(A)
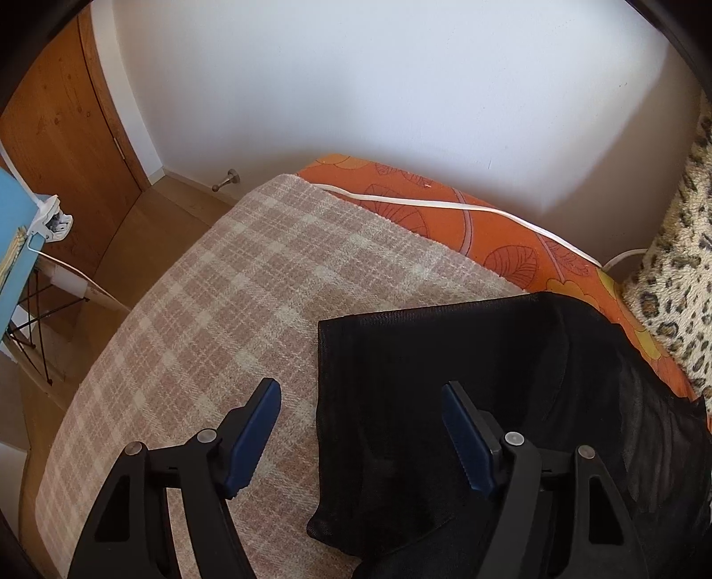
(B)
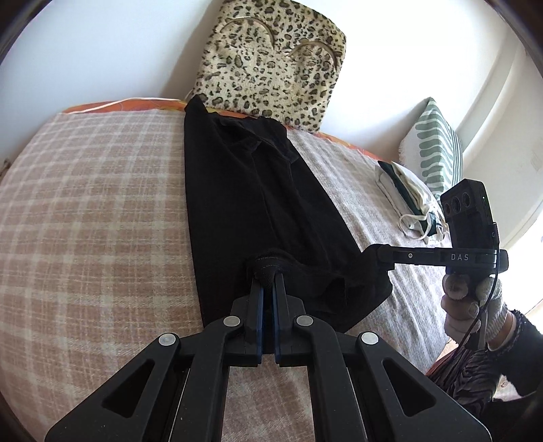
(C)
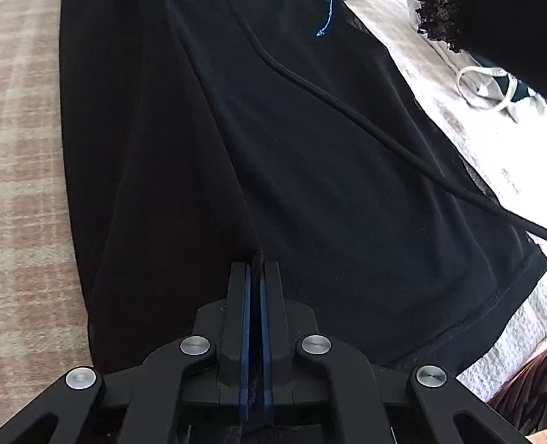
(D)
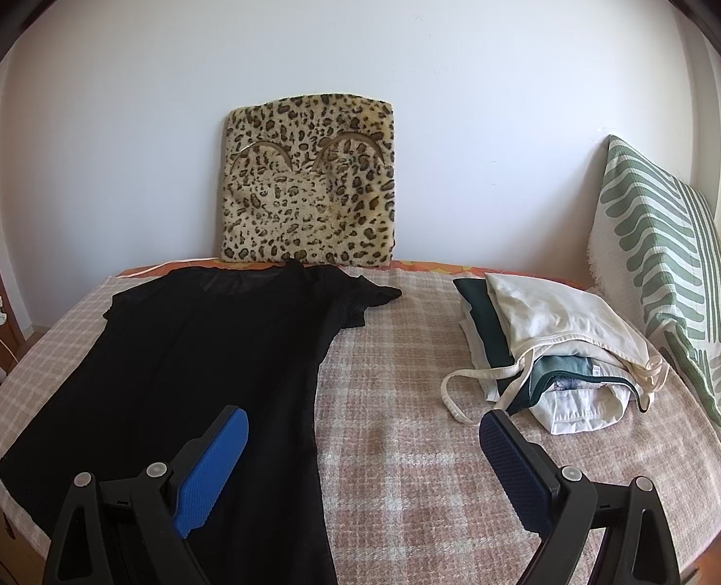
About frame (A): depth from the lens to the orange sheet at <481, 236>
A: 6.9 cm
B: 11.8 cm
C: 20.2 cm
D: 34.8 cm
C: 20.2 cm
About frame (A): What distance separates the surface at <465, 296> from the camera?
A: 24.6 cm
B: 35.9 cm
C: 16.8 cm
C: 16.8 cm
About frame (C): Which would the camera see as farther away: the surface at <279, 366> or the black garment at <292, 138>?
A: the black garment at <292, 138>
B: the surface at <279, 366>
A: the black garment at <292, 138>
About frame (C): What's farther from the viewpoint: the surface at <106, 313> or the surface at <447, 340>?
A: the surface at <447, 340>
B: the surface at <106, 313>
A: the surface at <447, 340>
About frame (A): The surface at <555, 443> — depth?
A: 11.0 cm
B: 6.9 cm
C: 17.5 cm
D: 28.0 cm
A: 11.0 cm
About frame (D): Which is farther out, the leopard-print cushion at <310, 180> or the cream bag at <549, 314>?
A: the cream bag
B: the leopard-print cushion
B: the leopard-print cushion
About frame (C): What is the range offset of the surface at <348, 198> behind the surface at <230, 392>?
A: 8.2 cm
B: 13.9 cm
B: 13.9 cm
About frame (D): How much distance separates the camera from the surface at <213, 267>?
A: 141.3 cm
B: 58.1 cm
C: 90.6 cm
B: 58.1 cm
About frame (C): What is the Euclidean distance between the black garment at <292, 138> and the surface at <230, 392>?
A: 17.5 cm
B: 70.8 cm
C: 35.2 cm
A: 17.5 cm
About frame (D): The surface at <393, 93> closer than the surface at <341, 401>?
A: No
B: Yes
A: No
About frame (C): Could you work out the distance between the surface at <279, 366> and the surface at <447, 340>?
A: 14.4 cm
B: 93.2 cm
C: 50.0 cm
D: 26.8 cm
A: 14.4 cm
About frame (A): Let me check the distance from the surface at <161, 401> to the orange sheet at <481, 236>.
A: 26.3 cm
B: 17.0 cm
A: 26.3 cm
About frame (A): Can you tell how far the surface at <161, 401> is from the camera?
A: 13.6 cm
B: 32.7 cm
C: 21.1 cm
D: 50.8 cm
A: 13.6 cm
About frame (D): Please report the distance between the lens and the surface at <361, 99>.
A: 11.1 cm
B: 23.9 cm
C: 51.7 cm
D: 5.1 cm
C: 51.7 cm
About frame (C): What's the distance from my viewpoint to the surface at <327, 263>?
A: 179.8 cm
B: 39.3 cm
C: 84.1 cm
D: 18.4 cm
D: 18.4 cm
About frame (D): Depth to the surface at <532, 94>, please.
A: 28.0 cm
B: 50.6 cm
B: 50.6 cm
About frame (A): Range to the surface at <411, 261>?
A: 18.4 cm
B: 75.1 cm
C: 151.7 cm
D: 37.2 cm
A: 18.4 cm
